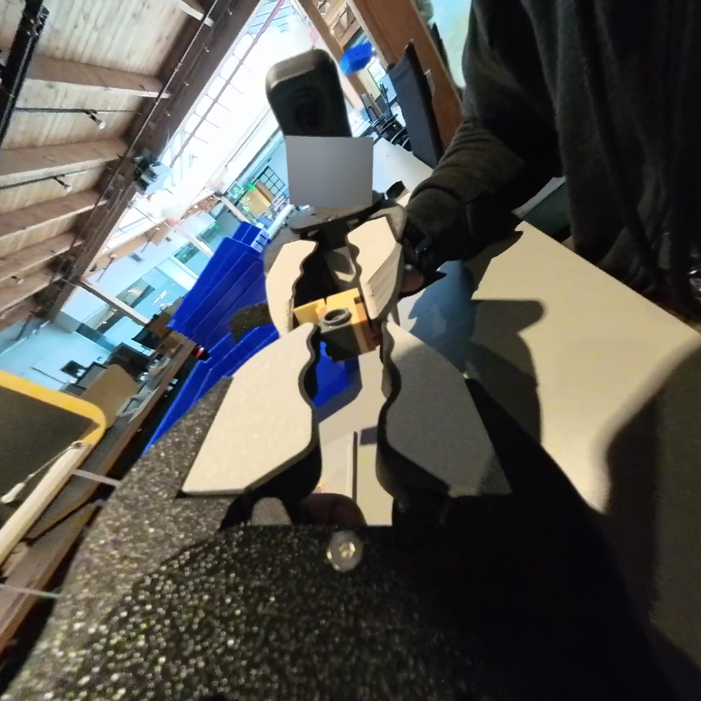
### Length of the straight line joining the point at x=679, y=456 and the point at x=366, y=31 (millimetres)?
Roughly 1764 millimetres

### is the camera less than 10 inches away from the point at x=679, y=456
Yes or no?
Yes

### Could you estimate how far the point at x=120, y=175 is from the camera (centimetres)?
Roughly 498.5 centimetres

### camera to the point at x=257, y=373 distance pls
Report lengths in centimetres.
Roughly 9.4 centimetres

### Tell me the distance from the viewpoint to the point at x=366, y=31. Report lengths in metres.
Roughly 1.229 metres

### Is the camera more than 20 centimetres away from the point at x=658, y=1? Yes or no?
No

